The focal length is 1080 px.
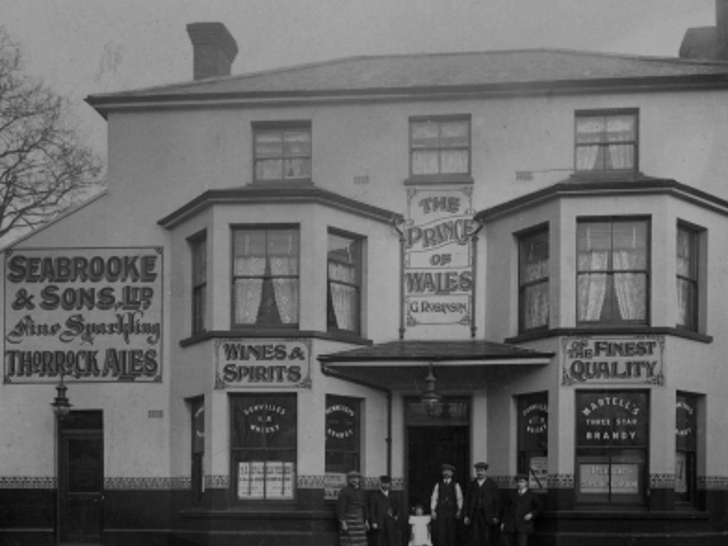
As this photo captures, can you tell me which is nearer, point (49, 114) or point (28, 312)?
point (28, 312)

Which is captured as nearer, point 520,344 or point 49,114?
point 520,344

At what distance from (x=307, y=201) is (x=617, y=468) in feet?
20.9

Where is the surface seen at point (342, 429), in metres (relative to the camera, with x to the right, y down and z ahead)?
(-0.35, 2.55, 17.48)

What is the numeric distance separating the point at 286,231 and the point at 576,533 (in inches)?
256

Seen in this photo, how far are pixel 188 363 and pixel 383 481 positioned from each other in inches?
151

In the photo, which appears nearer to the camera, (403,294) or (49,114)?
(403,294)

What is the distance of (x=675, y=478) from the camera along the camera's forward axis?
16370mm

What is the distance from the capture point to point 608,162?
1788cm

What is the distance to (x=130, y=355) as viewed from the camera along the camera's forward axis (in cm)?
1865

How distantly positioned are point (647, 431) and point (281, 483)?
5.73 m

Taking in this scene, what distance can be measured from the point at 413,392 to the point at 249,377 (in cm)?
289

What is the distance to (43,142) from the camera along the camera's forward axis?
27.4 m

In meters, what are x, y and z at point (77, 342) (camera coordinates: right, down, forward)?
(-4.96, 1.21, 18.72)

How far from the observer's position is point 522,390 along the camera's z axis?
1720 centimetres

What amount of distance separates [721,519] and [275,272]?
812 cm

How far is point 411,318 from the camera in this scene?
59.1ft

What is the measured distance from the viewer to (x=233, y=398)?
1710 cm

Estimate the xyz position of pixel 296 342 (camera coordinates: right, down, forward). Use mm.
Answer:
(-1069, 1100, 17004)

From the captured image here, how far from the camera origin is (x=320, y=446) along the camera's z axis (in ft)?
55.5

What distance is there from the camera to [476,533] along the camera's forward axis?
55.4 feet
